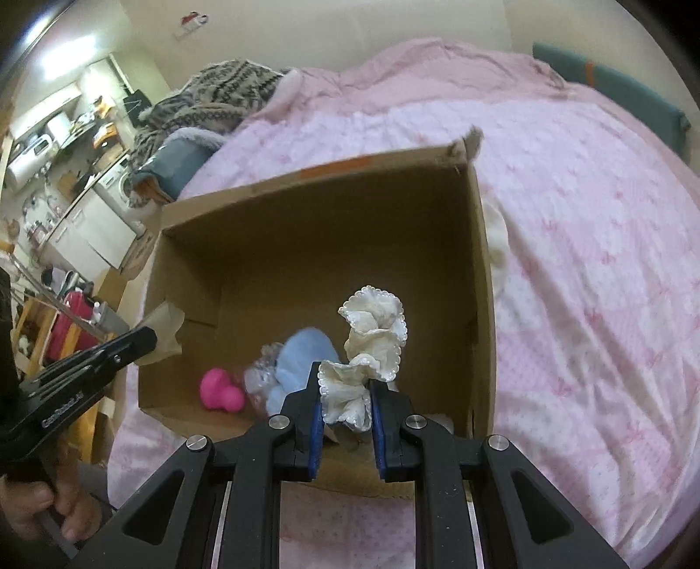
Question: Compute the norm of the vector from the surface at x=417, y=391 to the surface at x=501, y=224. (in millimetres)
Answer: About 198 millimetres.

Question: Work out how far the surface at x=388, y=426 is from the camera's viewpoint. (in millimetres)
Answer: About 79 millimetres.

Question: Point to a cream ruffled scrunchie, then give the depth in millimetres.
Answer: x=372, y=337, 97 millimetres

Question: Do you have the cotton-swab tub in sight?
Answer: No.

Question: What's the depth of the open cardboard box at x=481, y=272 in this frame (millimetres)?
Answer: About 122 millimetres.

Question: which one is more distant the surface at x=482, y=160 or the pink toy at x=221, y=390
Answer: The surface at x=482, y=160.

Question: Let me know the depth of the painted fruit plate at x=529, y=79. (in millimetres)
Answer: No painted fruit plate in view, so I can't say.

